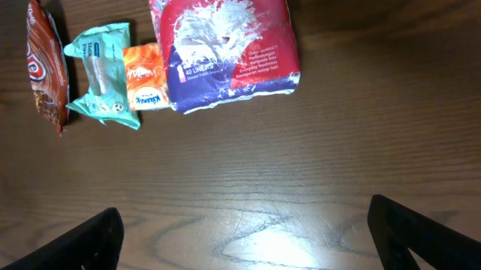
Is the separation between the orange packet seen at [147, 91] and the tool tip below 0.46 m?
yes
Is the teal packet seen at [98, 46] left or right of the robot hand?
left
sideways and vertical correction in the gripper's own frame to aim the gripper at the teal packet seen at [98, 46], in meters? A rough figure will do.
0.16 m to the left, 0.05 m up
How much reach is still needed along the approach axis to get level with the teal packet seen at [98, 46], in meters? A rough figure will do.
0.22 m
